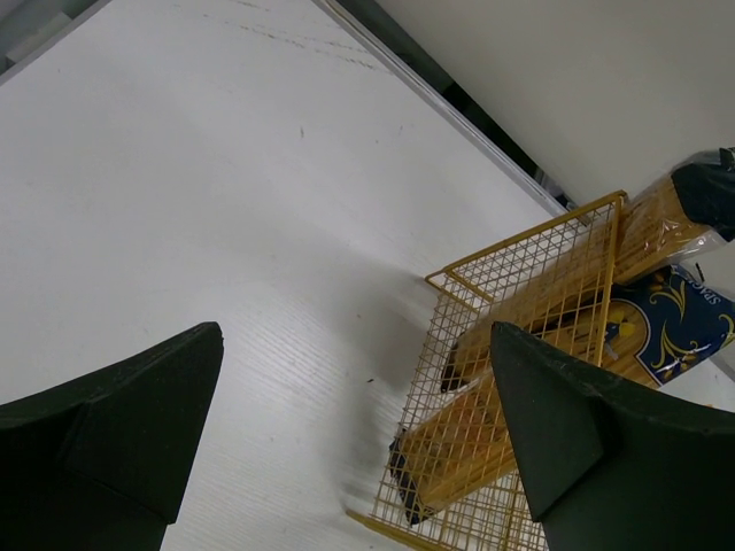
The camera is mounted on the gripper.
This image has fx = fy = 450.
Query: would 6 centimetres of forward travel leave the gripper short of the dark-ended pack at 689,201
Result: yes
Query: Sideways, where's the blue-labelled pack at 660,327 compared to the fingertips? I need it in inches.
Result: right 7.4 inches
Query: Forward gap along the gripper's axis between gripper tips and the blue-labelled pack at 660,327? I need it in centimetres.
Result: approx. 7.2 centimetres
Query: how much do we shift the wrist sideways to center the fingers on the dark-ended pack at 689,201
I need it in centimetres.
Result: right 18.9 centimetres
